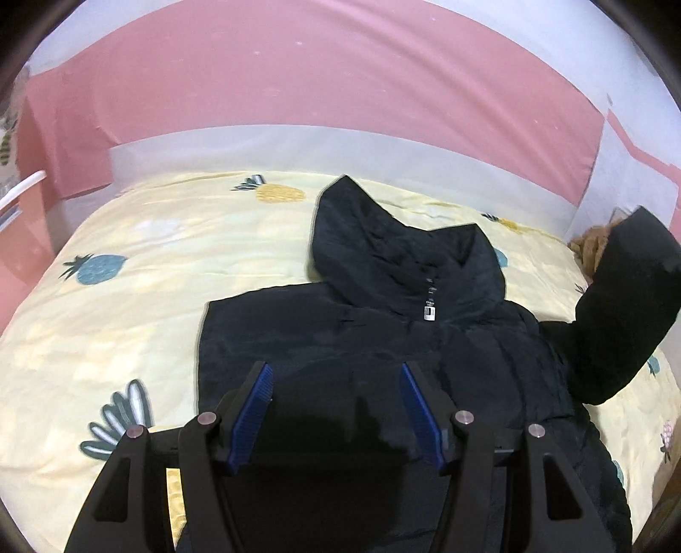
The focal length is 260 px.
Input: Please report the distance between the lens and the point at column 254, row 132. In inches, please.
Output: Approx. 21.8 inches
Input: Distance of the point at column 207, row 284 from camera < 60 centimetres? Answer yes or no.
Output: Yes
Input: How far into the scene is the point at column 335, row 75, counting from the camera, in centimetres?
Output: Approx. 46.9 centimetres
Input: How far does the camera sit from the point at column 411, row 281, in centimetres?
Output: Approx. 31.4 centimetres
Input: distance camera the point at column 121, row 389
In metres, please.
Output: Approx. 0.188 metres
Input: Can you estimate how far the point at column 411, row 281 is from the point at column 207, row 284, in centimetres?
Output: Approx. 26.9 centimetres
